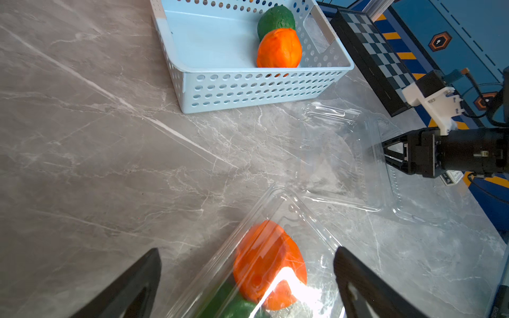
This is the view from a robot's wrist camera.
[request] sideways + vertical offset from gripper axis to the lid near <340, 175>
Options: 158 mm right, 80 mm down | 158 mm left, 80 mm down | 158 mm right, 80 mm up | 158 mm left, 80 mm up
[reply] 158 mm right, 80 mm down
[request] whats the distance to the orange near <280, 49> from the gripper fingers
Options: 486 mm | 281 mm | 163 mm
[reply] 281 mm
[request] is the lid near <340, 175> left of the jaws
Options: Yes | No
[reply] No
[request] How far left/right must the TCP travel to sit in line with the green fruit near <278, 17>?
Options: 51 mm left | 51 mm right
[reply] 51 mm right
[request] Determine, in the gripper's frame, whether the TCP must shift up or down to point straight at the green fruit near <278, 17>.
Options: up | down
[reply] up
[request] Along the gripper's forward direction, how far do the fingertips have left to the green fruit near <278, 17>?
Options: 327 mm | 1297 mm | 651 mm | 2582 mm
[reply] 327 mm
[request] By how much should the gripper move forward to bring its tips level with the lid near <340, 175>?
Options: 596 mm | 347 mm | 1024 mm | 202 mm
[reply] 202 mm
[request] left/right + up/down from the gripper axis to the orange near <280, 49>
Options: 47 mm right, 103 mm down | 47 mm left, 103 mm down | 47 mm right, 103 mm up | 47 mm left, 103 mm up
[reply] 47 mm right, 103 mm up
